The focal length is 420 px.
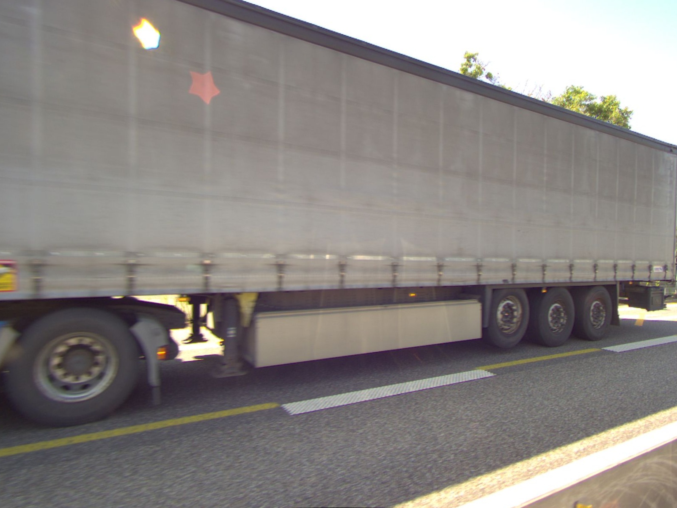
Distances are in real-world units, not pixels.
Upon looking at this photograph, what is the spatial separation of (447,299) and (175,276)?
12.4 feet

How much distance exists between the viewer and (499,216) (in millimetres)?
6368

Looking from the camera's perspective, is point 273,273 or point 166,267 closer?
point 166,267

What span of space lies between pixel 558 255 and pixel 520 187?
148 cm

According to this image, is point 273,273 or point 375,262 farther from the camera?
point 375,262

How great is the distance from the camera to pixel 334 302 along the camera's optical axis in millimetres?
5540

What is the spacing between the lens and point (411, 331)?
5574 millimetres

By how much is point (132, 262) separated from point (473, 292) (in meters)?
5.24

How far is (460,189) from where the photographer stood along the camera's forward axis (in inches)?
235

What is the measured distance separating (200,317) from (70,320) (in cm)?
109

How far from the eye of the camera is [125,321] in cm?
379

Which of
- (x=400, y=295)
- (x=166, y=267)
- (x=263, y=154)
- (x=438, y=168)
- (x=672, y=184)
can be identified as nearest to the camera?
(x=166, y=267)

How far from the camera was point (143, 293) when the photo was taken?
12.6 feet

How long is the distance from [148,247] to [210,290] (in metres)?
0.69

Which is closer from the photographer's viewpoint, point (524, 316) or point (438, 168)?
point (438, 168)

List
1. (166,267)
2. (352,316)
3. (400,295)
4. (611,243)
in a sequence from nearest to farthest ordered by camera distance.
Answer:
1. (166,267)
2. (352,316)
3. (400,295)
4. (611,243)

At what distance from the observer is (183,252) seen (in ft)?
13.1

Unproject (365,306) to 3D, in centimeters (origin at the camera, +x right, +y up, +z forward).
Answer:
(34, -63, 524)

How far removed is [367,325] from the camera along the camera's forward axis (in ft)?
17.1

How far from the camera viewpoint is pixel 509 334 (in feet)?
26.1

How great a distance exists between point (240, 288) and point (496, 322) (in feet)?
13.6

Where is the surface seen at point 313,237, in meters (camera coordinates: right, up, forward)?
(-0.29, 0.17, 4.73)

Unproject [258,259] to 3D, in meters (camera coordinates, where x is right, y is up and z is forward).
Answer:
(-0.85, -0.06, 4.41)
